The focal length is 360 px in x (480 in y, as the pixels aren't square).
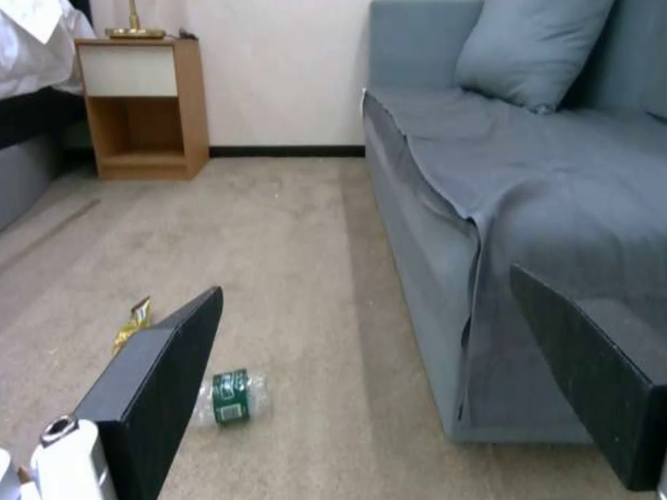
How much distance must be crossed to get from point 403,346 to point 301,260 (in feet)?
1.28

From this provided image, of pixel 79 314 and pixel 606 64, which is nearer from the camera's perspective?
pixel 79 314

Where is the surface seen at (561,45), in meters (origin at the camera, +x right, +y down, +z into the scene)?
(0.654, -0.439, 1.008)

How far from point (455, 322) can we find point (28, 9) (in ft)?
4.84

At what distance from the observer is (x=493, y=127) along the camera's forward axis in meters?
0.81

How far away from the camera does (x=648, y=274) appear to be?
397 millimetres

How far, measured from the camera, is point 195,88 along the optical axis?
1658 millimetres

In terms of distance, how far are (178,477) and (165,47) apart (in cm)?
131.0

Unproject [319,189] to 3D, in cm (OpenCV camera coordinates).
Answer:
(-5.7, -18.6, 149.2)

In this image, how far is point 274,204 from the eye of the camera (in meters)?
1.37

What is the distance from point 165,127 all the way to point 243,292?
3.926 ft

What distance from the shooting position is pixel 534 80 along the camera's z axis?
1.04 m

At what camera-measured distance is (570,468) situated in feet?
1.72

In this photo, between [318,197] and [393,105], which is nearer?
[393,105]

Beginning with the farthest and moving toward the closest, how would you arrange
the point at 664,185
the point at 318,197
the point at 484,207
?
the point at 318,197 > the point at 664,185 > the point at 484,207

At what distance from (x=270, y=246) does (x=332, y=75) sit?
95.5cm

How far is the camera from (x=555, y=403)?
436 mm

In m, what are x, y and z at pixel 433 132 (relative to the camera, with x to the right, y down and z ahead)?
(0.214, -0.188, 0.765)

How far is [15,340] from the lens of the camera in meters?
0.76

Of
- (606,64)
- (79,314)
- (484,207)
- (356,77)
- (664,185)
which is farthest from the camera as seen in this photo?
(356,77)

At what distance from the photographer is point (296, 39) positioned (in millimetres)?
1729

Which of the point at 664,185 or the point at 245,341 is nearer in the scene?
the point at 664,185

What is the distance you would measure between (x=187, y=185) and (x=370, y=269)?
93.5 centimetres
